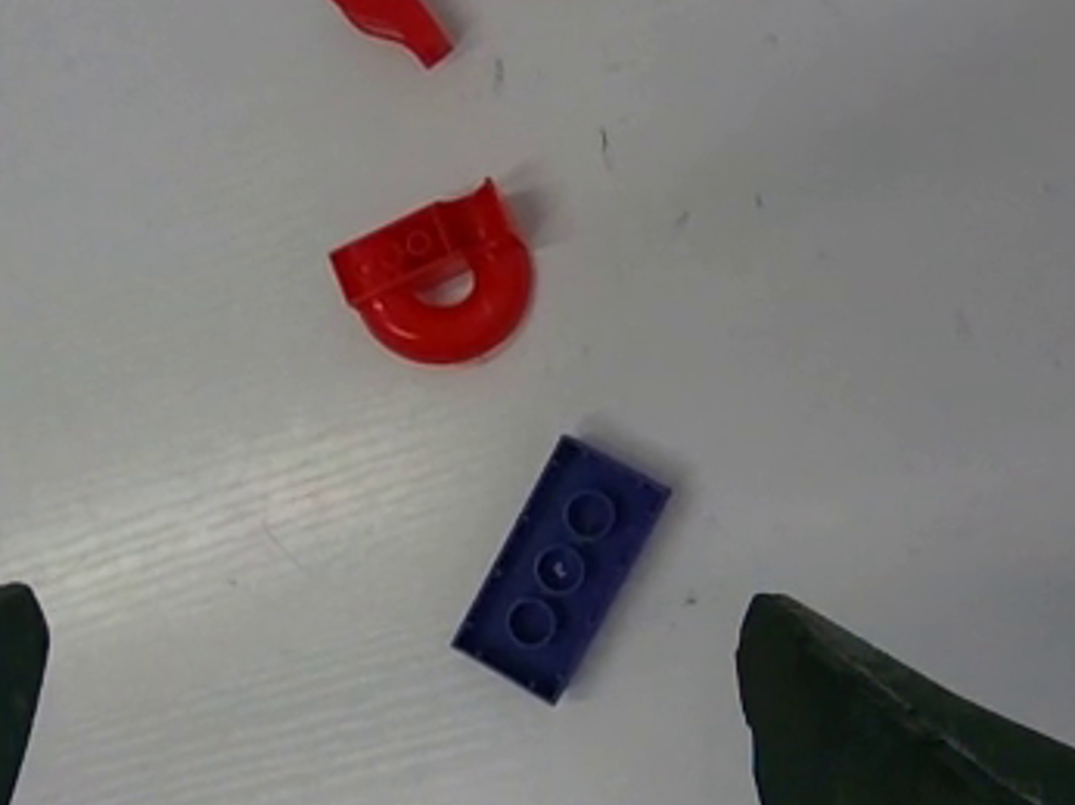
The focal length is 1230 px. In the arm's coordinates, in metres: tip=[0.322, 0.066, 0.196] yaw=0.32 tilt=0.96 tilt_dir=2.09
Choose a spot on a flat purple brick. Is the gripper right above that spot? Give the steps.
Flat purple brick: at (563, 564)
Going straight down, the gripper lands at: (608, 579)
Gap right in the image ≈ -0.012 m
Gap up in the image ≈ 0.004 m
Image right, in the arm's axes = (cos(yaw), sin(yaw)) = (cos(0.32), sin(0.32)) = (0.949, 0.315)
Image up, in the arm's axes = (-sin(yaw), cos(yaw)) = (-0.315, 0.949)
Move = gap right · image right + gap up · image up = -0.012 · (0.949, 0.315) + 0.004 · (-0.315, 0.949) = (-0.013, 0.000) m
Target = tip + move = (0.322, 0.066) + (-0.013, 0.000) = (0.309, 0.066) m
Distance to move = √((-0.013)² + 0.000²) = 0.013 m
Lined up (within 0.02 m)? 0.013 < 0.02, so yes
